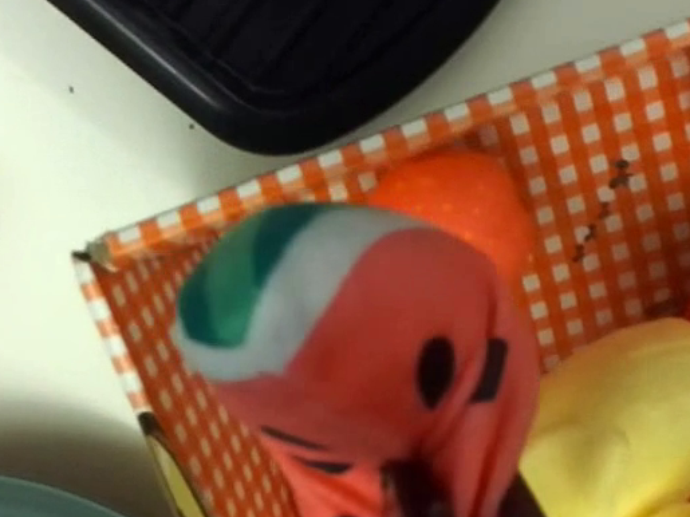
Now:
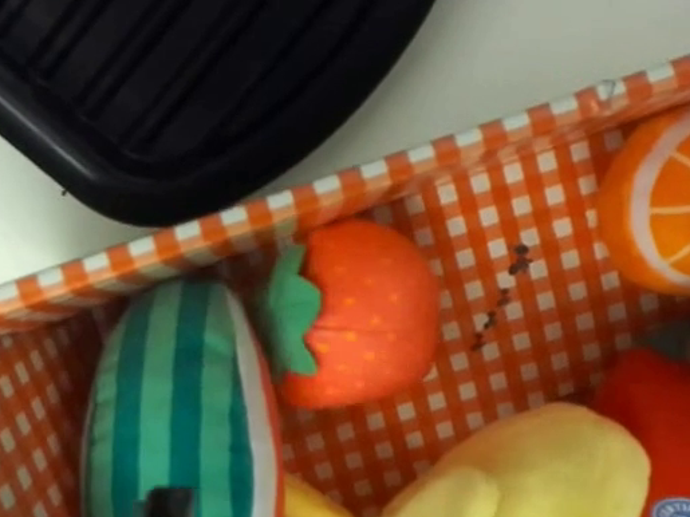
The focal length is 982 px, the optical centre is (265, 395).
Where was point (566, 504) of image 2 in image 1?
[669, 399]
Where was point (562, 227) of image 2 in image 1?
[661, 141]
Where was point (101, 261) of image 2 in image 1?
[253, 188]
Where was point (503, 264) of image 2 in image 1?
[603, 179]
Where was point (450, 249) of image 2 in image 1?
[554, 166]
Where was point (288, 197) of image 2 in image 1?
[422, 125]
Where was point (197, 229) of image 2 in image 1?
[339, 157]
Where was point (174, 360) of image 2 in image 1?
hidden
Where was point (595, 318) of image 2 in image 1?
out of view
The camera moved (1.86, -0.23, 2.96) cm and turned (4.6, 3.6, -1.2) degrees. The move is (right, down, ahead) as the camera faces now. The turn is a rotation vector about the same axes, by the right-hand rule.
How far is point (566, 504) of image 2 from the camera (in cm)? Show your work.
Match in image 1: (669, 399)
Lens distortion: small
Without the rotation = (669, 399) rotated by (-4.6, -3.6, 1.2) degrees = (599, 485)
Disparity in x = 599 - 566 = 33 px
Pixels from centre = 599 - 265 = 334 px
Depth = (focal length · move right - pixels from centre · move ahead) / disparity = (982 · 1.86 - 334 · 2.96) / 33 = (1826.52 - 988.64) / 33 = 837.88 / 33 = 25.4 cm
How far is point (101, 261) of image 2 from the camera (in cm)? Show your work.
Match in image 1: (253, 188)
Lens distortion: small
Without the rotation = (253, 188) rotated by (-4.6, -3.6, 1.2) degrees = (195, 268)
Disparity in x = 195 - 101 = 94 px
Pixels from centre = 195 - 265 = -70 px
Depth = (focal length · move right - pixels from centre · move ahead) / disparity = (982 · 1.86 - (-70) · 2.96) / 94 = (1826.52 - (-207.2)) / 94 = 2033.72 / 94 = 21.6 cm
